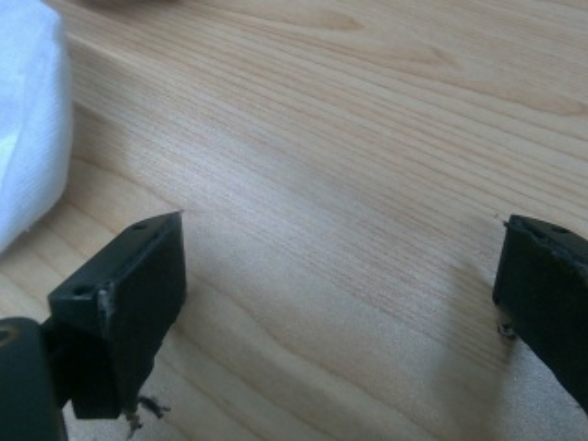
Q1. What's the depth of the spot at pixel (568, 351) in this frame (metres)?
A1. 0.068 m.

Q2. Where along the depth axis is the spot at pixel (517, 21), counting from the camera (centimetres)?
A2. 15.1 cm.

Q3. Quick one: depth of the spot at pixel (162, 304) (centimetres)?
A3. 8.1 cm.

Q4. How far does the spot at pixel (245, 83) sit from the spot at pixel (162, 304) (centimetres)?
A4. 8.6 cm.

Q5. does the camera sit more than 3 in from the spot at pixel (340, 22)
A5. Yes.

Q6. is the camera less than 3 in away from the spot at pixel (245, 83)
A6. No.

